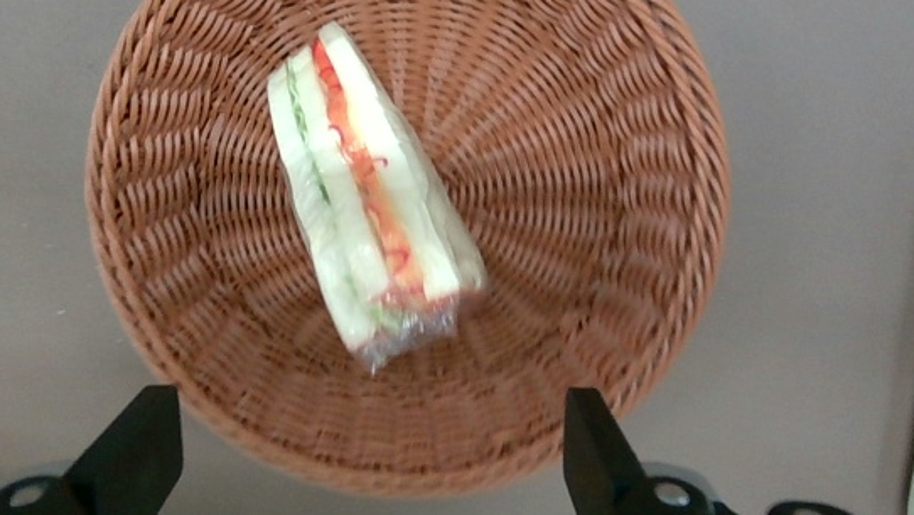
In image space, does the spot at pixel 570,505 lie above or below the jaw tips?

below

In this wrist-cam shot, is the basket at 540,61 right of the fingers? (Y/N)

Y

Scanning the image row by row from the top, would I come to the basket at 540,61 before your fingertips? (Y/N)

Y

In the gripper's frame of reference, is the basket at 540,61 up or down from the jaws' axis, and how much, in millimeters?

up 87 millimeters

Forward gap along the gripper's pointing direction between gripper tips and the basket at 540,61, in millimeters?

179 millimeters

